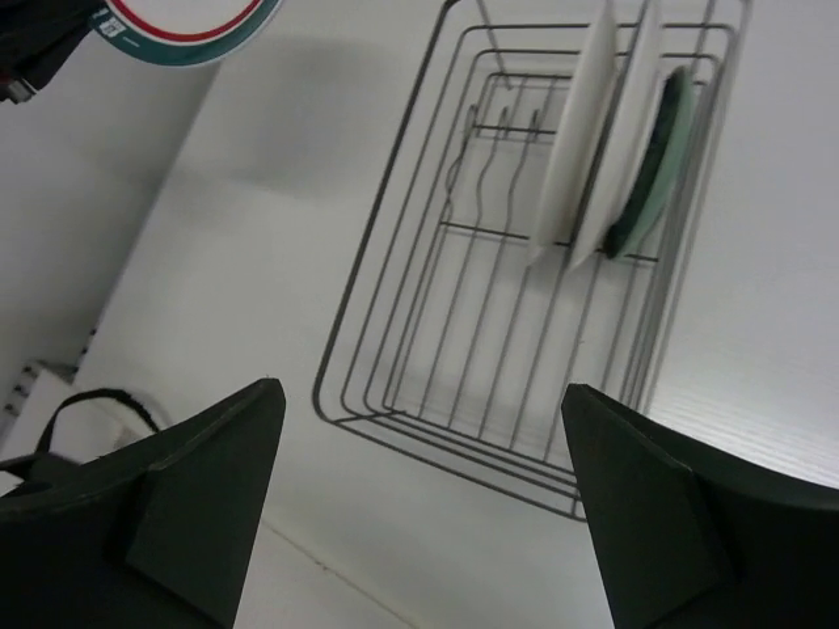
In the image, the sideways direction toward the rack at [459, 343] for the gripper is right.
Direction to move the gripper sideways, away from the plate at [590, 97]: left.
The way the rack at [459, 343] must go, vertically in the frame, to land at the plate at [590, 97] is up.
